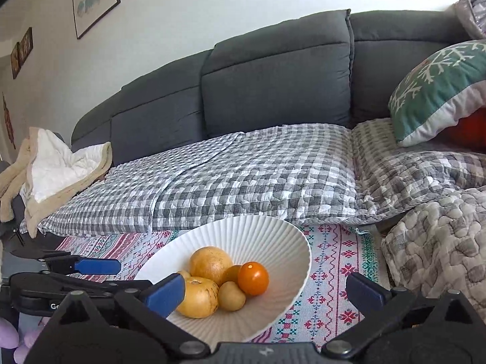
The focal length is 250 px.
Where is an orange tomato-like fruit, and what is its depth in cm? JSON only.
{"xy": [253, 277], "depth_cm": 22.9}
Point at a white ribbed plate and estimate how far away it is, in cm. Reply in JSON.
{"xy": [270, 241], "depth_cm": 29.9}
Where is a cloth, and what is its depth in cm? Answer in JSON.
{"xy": [322, 313], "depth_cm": 22.1}
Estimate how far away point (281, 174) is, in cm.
40.4
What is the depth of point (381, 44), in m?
0.59
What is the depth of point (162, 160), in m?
0.78
